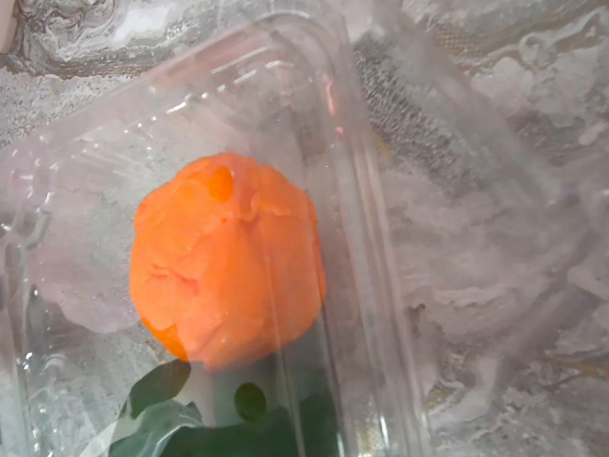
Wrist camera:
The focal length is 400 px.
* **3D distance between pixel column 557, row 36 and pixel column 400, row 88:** 1.9 inches
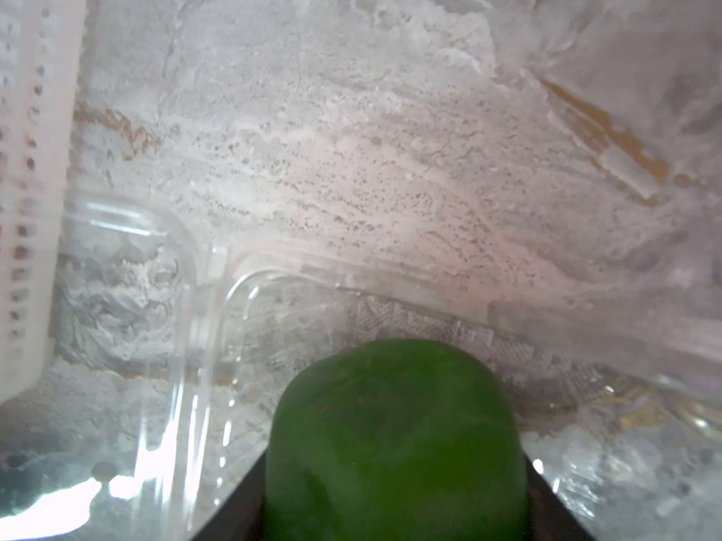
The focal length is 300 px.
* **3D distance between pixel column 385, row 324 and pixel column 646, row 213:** 3.7 inches
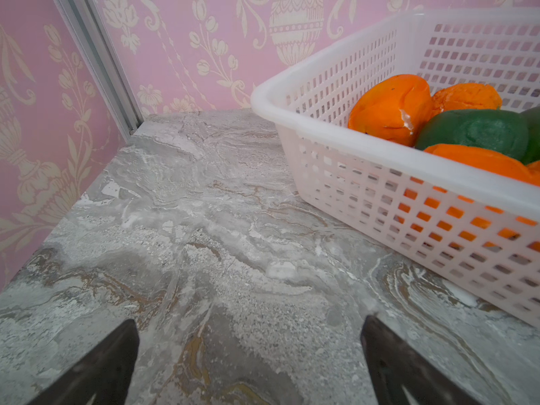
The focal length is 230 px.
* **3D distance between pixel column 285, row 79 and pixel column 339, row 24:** 9.4 inches
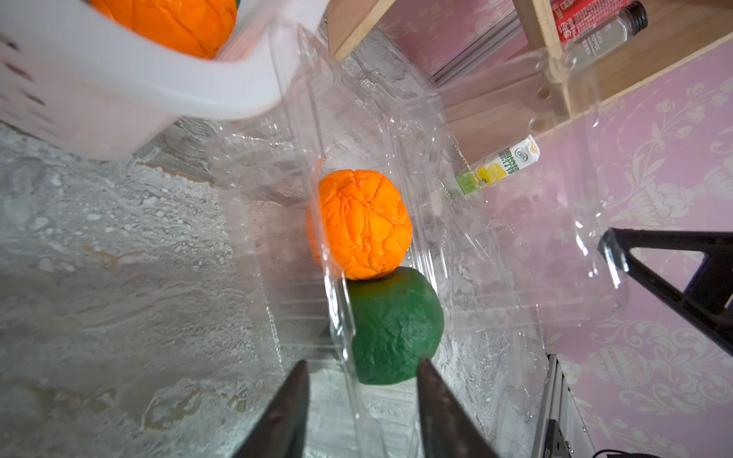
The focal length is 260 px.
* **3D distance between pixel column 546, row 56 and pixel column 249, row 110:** 17.8 inches
